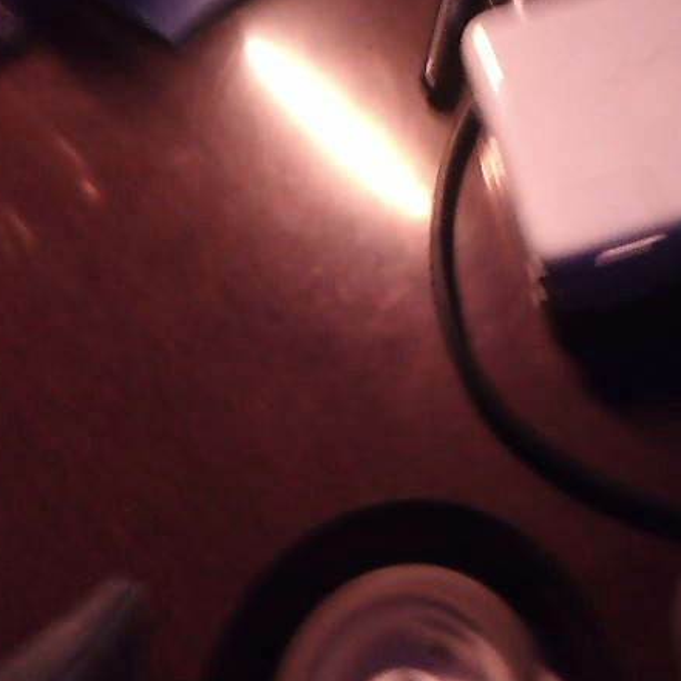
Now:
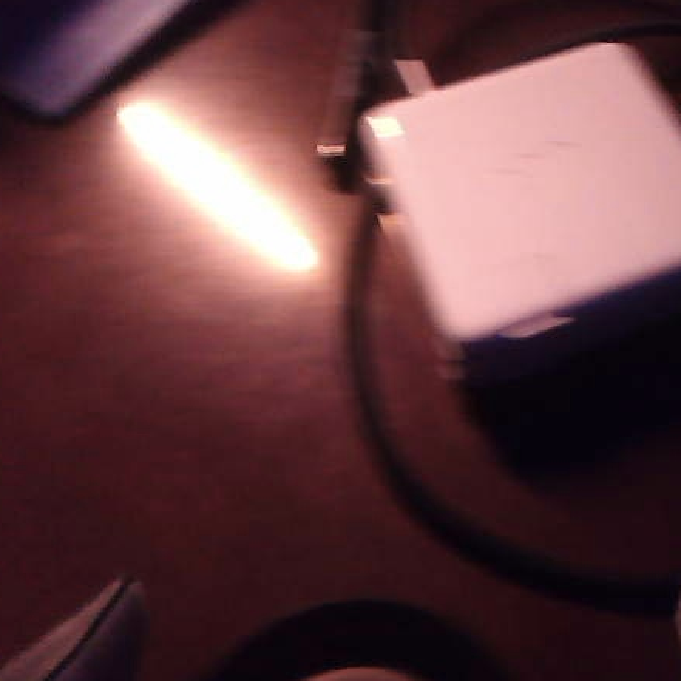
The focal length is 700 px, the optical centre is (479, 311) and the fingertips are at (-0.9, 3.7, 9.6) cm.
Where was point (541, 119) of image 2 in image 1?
[645, 27]
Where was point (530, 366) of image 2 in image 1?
[624, 293]
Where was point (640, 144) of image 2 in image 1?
out of view
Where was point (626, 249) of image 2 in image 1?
out of view
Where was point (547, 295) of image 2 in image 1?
[643, 216]
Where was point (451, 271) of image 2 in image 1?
[540, 187]
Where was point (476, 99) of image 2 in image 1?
[577, 6]
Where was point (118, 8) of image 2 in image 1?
out of view
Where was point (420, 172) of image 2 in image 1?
[513, 84]
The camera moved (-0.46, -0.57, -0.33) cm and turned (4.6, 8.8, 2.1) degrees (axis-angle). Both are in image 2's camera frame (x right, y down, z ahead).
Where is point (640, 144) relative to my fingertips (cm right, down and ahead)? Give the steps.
Match in image 1: out of view, so can't triangulate
Depth ≈ 18.3 cm
Right of the camera = (x - centre x) * depth / focal length = (640 - 479) * 18.3 / 700 = 4.2 cm
Down from the camera = (y - centre y) * depth / focal length = (144 - 311) * 18.3 / 700 = -4.4 cm
Offset = (right, down, depth) - fingertips = (4.2, -4.4, 18.3) - (-0.9, 3.7, 9.6) = (5.1, -8.1, 8.7) cm
Would closing now pinch that exact spot? no
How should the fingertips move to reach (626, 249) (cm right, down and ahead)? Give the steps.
Match in image 1: out of view, so can't triangulate
Depth ≈ 16.7 cm
Right of the camera = (x - centre x) * depth / focal length = (626 - 479) * 16.7 / 700 = 3.5 cm
Down from the camera = (y - centre y) * depth / focal length = (249 - 311) * 16.7 / 700 = -1.5 cm
Offset = (right, down, depth) - fingertips = (3.5, -1.5, 16.7) - (-0.9, 3.7, 9.6) = (4.4, -5.2, 7.1) cm
Would closing now pinch that exact spot? no
